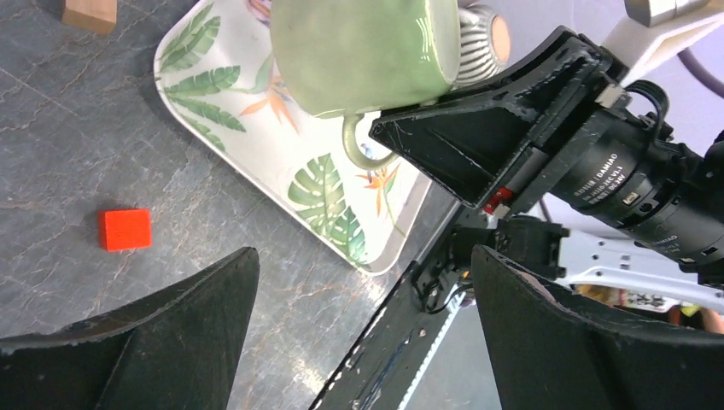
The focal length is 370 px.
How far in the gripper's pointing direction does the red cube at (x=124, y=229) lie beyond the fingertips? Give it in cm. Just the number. 5.7
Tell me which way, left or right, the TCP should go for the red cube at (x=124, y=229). left
